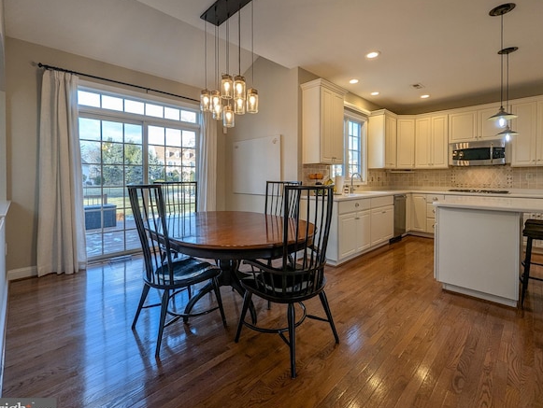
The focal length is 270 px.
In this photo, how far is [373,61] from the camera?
3544mm

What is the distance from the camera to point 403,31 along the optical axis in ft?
9.26

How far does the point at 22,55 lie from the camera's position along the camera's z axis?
3.06 meters

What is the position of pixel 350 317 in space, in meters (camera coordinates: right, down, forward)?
(0.66, 0.93, 2.25)

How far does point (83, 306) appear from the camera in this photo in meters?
2.50

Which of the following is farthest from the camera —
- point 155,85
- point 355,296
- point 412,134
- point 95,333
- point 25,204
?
point 412,134

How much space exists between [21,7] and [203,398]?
3.94 m

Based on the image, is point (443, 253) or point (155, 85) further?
point (155, 85)

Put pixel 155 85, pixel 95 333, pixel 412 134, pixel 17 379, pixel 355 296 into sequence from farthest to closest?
pixel 412 134
pixel 155 85
pixel 355 296
pixel 95 333
pixel 17 379

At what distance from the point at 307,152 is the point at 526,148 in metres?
3.64

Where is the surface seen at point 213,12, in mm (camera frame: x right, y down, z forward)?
(-541, -1808, 2567)

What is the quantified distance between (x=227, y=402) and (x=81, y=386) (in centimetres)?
81

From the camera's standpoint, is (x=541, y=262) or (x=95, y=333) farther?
(x=541, y=262)

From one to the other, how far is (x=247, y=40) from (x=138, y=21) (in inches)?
55.9

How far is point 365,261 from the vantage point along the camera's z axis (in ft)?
12.3

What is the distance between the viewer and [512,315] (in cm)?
223

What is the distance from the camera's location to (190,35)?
3.78 meters

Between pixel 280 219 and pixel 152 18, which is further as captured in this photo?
pixel 152 18

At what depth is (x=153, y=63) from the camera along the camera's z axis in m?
3.91

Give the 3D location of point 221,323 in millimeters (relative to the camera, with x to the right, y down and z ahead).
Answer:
(-392, 939, 2210)

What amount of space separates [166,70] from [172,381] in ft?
13.1

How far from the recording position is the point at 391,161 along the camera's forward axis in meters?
5.31

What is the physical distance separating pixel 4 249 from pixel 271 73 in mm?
3749
